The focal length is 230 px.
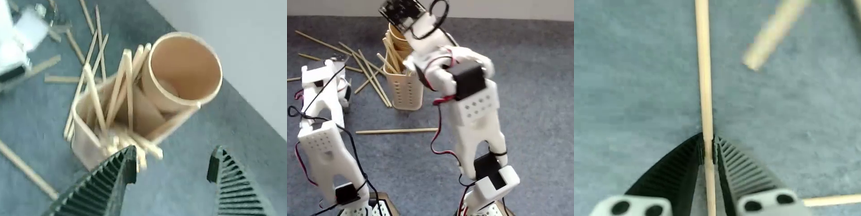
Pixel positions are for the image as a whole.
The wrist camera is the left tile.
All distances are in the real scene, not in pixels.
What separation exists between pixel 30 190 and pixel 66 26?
27.2 centimetres

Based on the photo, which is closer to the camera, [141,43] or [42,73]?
[42,73]

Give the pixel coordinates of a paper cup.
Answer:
[182,71]

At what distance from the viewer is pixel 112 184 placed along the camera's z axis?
9.9 cm

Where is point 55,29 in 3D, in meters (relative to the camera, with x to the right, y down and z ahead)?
(-0.149, -0.134, 0.409)

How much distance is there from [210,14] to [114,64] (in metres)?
0.184

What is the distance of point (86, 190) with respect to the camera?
9.2cm

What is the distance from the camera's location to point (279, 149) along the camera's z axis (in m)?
0.450

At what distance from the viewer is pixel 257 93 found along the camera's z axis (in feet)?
1.408

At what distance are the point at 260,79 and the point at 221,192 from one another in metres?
0.371

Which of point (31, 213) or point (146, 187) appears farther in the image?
point (146, 187)

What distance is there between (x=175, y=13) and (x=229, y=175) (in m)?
0.395

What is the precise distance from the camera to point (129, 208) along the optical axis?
0.331 meters

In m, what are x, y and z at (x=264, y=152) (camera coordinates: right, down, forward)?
(0.233, 0.085, 0.437)

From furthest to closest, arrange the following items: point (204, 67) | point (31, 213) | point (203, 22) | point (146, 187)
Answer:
point (203, 22) → point (146, 187) → point (31, 213) → point (204, 67)

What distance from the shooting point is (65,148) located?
338 mm

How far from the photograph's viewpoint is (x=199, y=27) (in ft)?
1.384

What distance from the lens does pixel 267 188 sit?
0.409m
